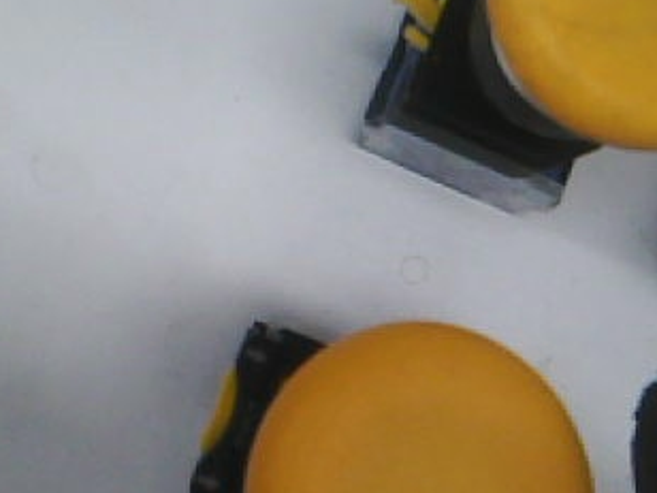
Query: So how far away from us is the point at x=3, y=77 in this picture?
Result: Around 183 mm.
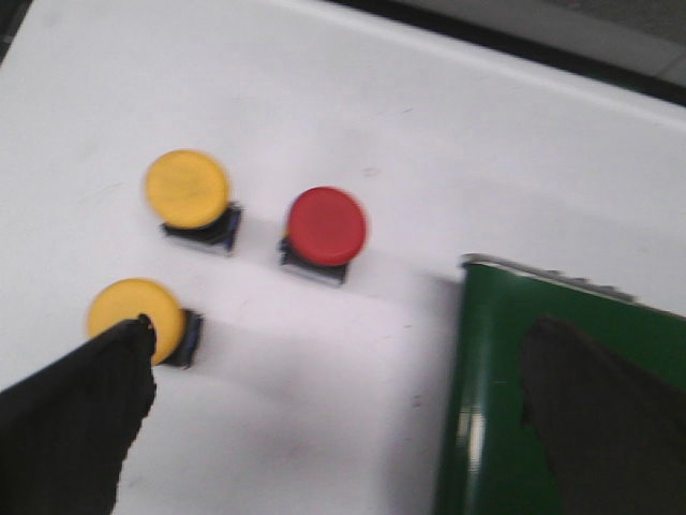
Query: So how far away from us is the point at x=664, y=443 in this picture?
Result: Around 65 mm.
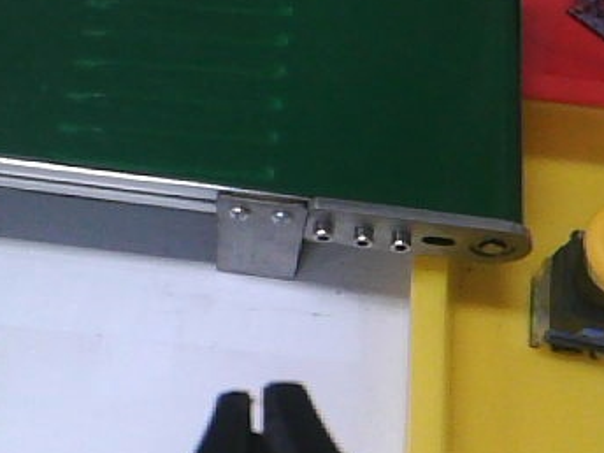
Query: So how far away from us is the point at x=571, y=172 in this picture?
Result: Around 404 mm.
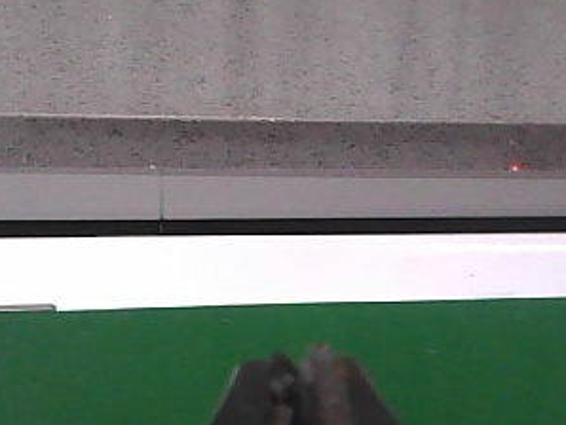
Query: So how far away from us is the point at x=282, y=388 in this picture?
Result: Around 109 mm.
